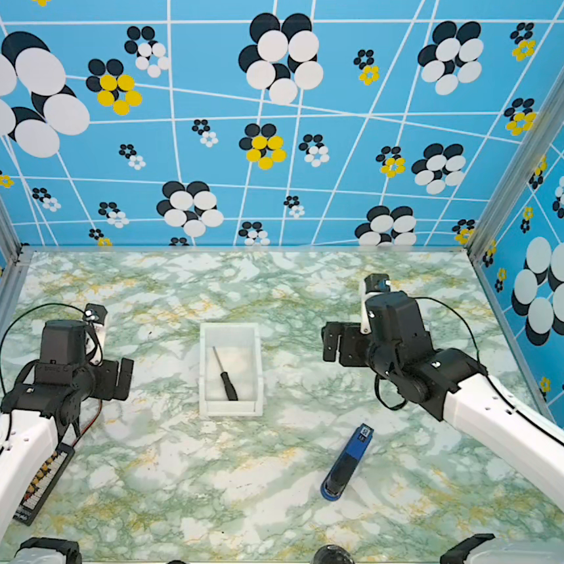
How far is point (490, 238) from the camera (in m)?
1.193
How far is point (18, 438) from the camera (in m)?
0.534
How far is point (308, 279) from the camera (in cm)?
116.5
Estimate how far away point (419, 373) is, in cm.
58.9
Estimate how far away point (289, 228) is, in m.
1.222
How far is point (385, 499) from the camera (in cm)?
84.2
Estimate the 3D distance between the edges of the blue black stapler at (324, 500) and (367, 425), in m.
0.154
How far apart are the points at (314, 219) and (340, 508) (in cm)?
67.1
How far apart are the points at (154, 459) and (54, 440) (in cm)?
35.0
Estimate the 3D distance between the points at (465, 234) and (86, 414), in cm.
101.1
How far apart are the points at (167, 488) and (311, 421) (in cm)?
29.9
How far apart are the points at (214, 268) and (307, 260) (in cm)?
23.5
